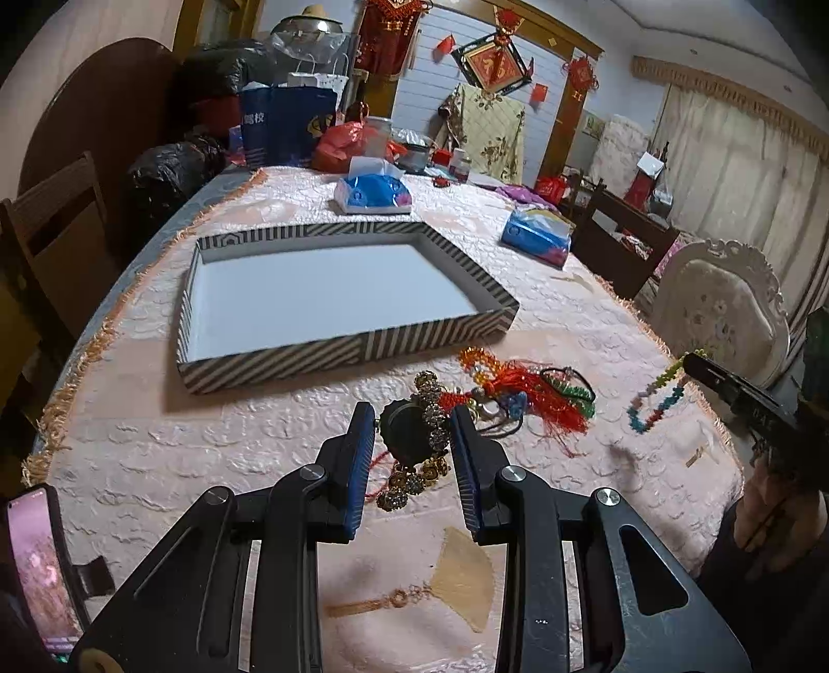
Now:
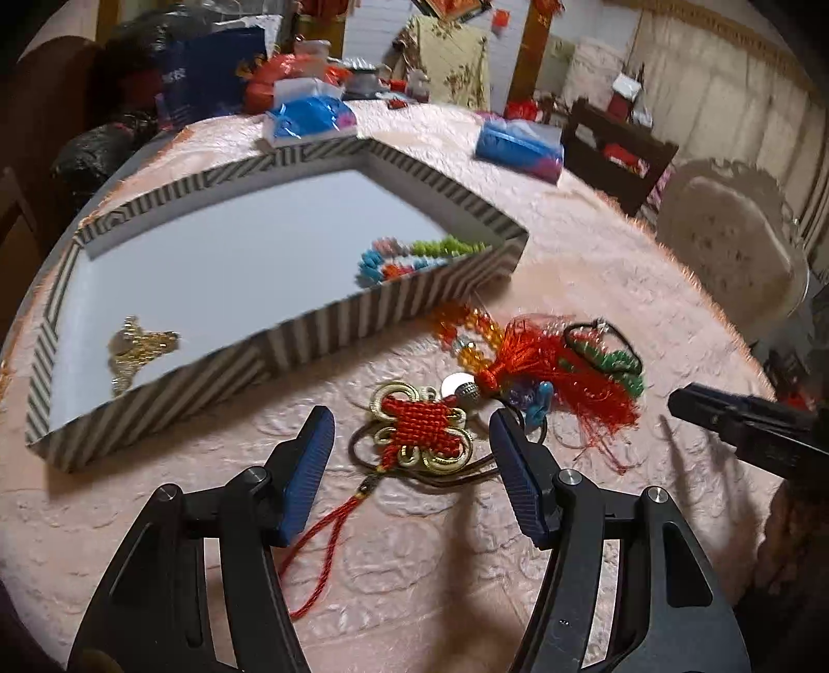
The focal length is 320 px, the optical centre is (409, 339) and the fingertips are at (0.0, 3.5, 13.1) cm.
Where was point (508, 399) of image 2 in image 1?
[499, 400]
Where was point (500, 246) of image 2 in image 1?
[499, 310]
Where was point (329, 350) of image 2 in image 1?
[392, 354]
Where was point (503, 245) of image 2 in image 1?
[501, 309]
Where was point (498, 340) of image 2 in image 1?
[498, 371]
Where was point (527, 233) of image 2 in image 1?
[519, 305]
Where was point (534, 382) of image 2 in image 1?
[516, 392]
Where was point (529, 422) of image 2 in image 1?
[511, 414]
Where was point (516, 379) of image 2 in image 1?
[505, 389]
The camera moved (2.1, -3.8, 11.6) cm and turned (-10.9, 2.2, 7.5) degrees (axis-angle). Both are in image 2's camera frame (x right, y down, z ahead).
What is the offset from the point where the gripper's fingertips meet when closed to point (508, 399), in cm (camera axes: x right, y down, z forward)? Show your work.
Match in image 1: (499, 400)
Lens distortion: small
Corrected for the turn = (499, 400) rotated by (10.9, -2.2, -7.5) degrees = (488, 327)
Parallax in y = 327 − 399 = -72 px
Pixels from centre = 327 − 339 = -12 px
Depth = (focal length × move down − pixels from centre × move ahead) ÷ parallax = (320 × (-3.8) − (-12) × 11.6) ÷ (-72) = (-1216 − (-139.2)) ÷ (-72) = -1076.8 ÷ (-72) = 15.0 cm
Right of the camera ≈ 4.8 cm
Down from the camera ≈ 3.0 cm
Offset = (right, down, depth) − fingertips = (4.8, 3.0, 15.0) − (0.0, 3.5, 13.1) = (4.8, -0.5, 1.9) cm
Between the fingers? no
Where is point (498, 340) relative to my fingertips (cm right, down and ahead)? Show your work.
Match in image 1: (498, 371)
Lens distortion: small
Corrected for the turn = (498, 371) rotated by (10.9, -2.2, -7.5) degrees = (485, 299)
Parallax in y = 299 − 340 = -41 px
Pixels from centre = 299 − 339 = -40 px
Depth = (focal length × move down − pixels from centre × move ahead) ÷ parallax = (320 × (-3.8) − (-40) × 11.6) ÷ (-41) = (-1216 − (-464)) ÷ (-41) = -752 ÷ (-41) = 18.3 cm
Right of the camera = (x − centre x) × depth ÷ focal length = (498 − 409) × 18.3 ÷ 320 = 5.1 cm
Down from the camera = (y − centre y) × depth ÷ focal length = (340 − 339) × 18.3 ÷ 320 = 0.1 cm
Offset = (right, down, depth) − fingertips = (5.1, 0.1, 18.3) − (0.0, 3.5, 13.1) = (5.1, -3.4, 5.2) cm
Between the fingers? no
